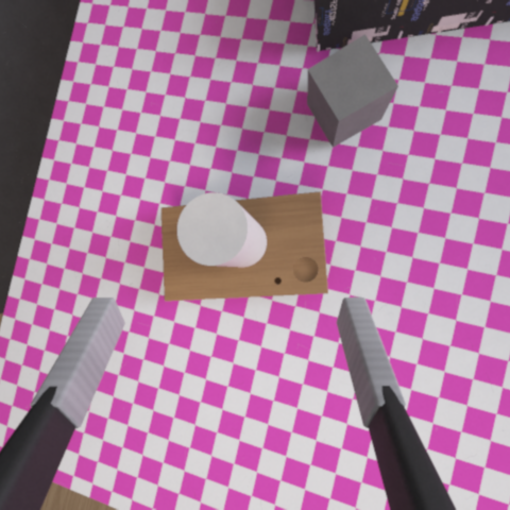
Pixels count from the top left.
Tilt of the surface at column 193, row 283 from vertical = 90 degrees
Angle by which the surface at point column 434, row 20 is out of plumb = 0 degrees
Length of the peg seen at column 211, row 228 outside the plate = 6cm
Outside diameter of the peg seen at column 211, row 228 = 3cm
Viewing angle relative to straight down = 10 degrees
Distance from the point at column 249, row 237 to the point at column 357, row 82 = 12cm
